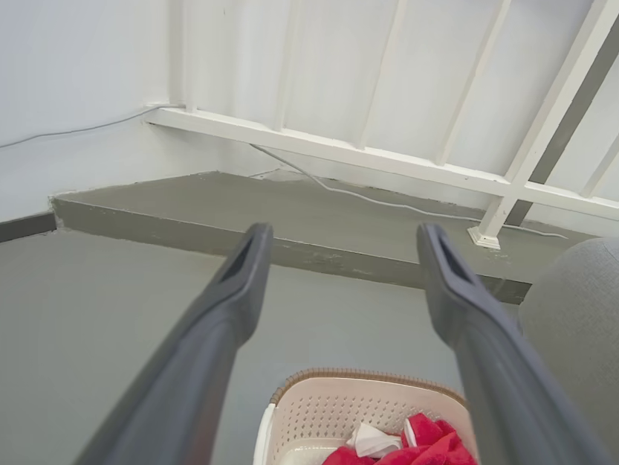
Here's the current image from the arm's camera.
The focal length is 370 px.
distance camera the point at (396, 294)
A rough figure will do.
32 inches
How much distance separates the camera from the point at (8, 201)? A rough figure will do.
28 inches
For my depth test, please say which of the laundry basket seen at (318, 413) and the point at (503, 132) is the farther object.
The point at (503, 132)
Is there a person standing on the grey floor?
No, there is no person visible in the picture.
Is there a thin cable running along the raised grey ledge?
Yes, there is.
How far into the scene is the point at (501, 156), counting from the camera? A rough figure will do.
41 inches
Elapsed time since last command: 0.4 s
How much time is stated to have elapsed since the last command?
0.4 s
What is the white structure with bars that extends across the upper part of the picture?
It is a white railing.
